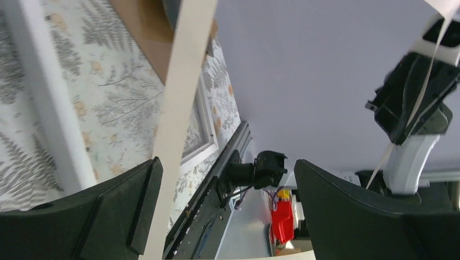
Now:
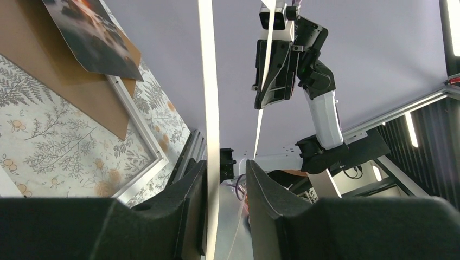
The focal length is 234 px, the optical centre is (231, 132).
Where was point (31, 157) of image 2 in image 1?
[99, 106]
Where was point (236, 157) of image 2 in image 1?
[288, 167]
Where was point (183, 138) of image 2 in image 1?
[233, 126]
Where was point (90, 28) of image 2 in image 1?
out of view
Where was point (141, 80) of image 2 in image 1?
[212, 55]
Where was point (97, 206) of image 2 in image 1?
on the gripper
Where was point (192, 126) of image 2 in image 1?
[243, 116]
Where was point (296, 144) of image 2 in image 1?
[356, 173]
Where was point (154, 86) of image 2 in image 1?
[220, 65]
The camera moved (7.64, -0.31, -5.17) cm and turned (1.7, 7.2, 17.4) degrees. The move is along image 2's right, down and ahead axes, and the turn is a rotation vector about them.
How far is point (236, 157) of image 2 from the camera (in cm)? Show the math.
Match in image 1: (288, 167)
Lens distortion: small
Corrected for the turn = (288, 167) rotated by (-1.7, -7.2, -17.4) degrees = (267, 159)
Shift in x = 267 - 236 = 31 px
Pixels from centre = 267 - 231 = 36 px
Depth = (focal length × move right - pixels from centre × move ahead) / shift = (234 × 7.64 - 36 × (-5.17)) / 31 = (1787.76 - (-186.12)) / 31 = 1973.88 / 31 = 63.7 cm
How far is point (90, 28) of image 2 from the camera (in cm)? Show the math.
Match in image 1: out of view, so can't triangulate
Estimated depth ≈ 53.7 cm
